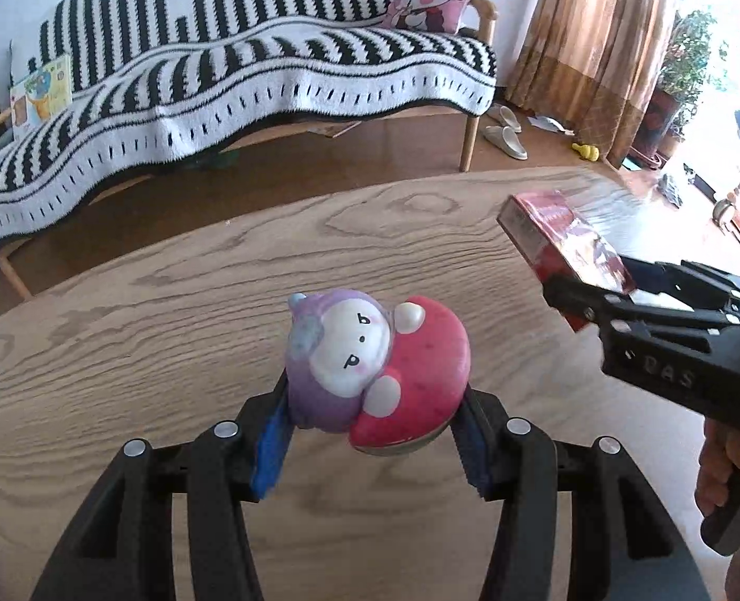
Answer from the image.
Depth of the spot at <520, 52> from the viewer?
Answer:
139.5 cm
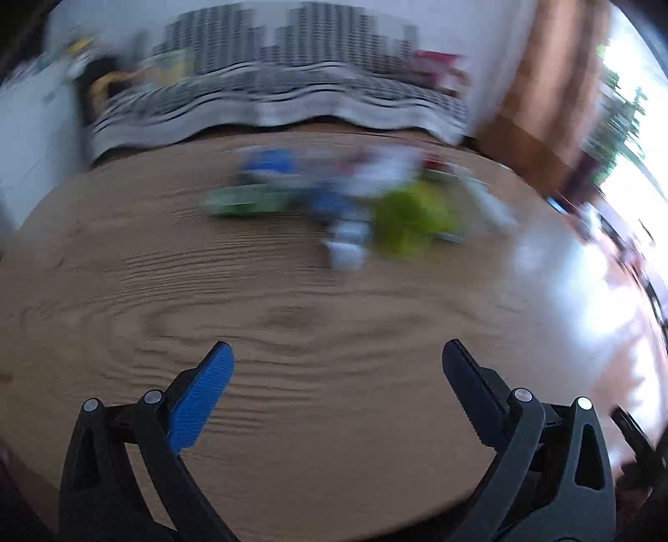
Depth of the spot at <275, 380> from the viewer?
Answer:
17.0 cm
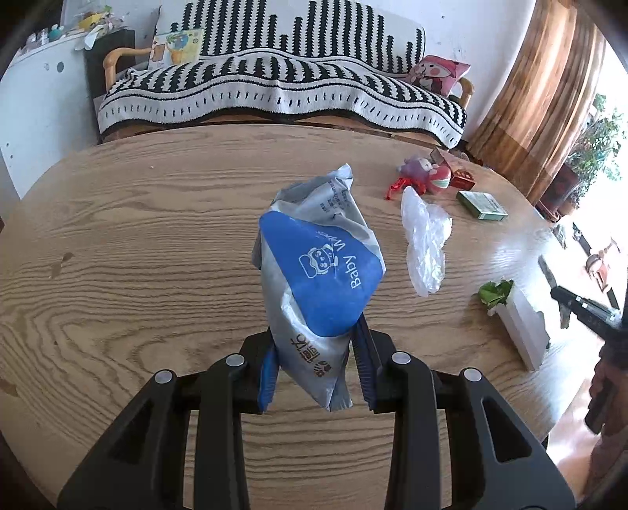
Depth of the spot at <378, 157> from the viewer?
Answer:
34.6 cm
